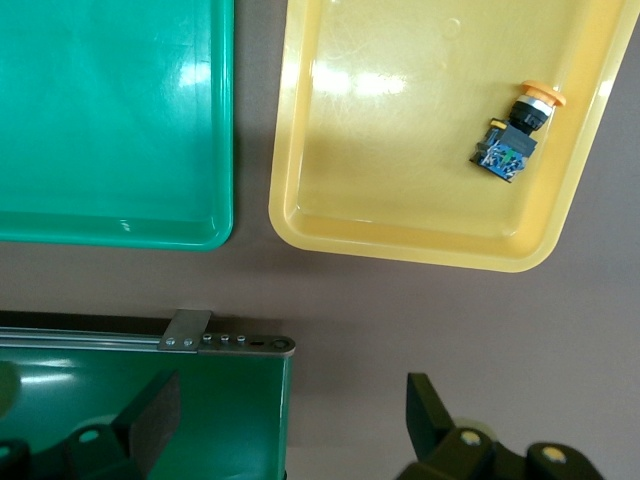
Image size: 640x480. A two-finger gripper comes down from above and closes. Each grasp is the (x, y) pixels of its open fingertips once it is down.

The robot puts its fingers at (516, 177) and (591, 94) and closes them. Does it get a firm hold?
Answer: No

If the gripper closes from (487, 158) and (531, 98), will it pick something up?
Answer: No

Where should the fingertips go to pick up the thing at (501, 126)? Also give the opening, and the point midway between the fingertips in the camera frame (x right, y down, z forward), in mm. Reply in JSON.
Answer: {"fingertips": [[459, 131], [552, 136]], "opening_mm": 86, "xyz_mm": [162, -95, 339]}

